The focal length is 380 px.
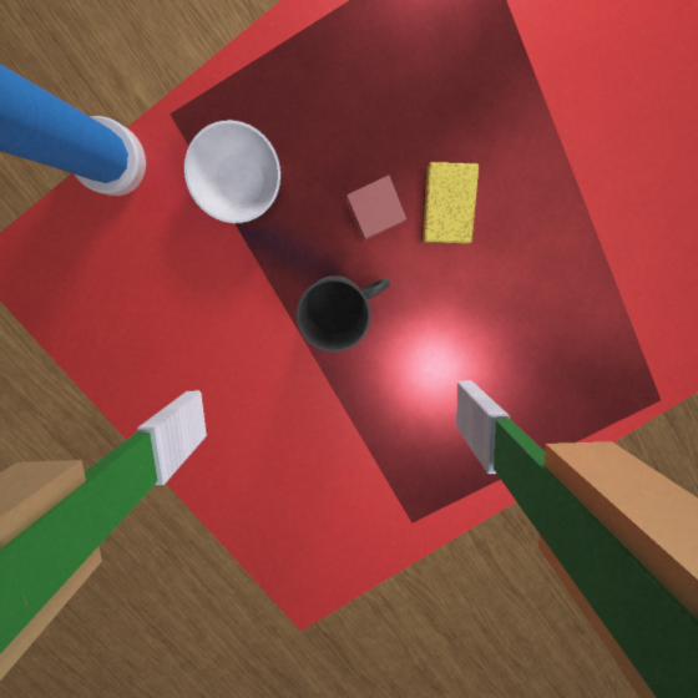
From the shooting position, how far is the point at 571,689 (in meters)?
1.811

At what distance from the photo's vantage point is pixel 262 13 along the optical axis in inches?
46.80

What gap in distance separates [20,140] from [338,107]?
34.0 cm

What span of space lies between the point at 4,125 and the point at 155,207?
0.219 metres

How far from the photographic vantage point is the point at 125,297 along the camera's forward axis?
0.531 metres

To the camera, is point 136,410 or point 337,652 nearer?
point 136,410

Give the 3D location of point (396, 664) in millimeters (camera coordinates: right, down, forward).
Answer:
(223, 1471, 1755)

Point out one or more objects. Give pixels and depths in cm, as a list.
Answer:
- sponge [449,202]: 49.1 cm
- bowl [232,171]: 49.5 cm
- mug [337,312]: 53.8 cm
- block [375,208]: 46.1 cm

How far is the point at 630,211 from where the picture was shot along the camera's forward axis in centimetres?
52.2

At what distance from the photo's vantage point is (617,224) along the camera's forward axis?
0.526 meters

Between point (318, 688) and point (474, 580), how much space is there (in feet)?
2.992

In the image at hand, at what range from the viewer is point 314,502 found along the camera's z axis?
0.608m

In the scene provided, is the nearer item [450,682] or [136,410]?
[136,410]

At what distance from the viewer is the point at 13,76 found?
0.983 ft

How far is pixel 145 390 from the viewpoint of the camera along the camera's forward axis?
561 millimetres

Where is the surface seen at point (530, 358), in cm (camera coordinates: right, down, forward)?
(27.1, 1.4, 56.4)

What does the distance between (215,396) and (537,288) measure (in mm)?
499

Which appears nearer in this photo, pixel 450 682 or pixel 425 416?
pixel 425 416
